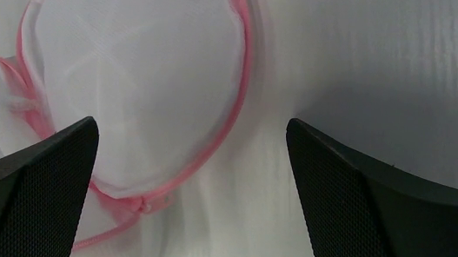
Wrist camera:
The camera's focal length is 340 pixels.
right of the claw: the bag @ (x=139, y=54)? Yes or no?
No.
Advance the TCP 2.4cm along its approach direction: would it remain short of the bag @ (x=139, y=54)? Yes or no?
Yes.
